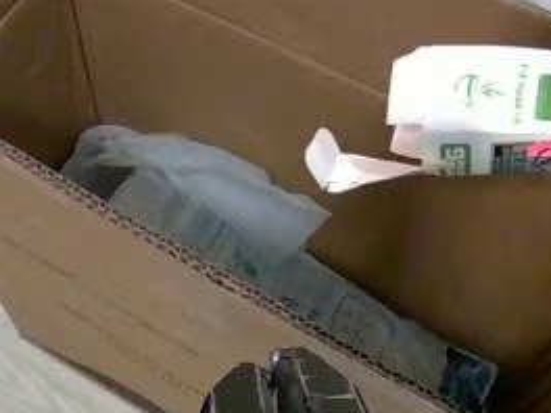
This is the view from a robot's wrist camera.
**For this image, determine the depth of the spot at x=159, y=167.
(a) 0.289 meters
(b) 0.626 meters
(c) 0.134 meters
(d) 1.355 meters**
b

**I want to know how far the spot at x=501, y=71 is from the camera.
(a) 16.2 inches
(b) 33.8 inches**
a

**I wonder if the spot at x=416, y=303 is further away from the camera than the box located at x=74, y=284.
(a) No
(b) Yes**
b

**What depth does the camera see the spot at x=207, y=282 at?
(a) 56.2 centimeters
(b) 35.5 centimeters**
b

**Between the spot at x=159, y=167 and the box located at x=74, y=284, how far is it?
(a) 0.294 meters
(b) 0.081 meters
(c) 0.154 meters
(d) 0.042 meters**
c

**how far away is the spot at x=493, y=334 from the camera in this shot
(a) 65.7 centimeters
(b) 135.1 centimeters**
a

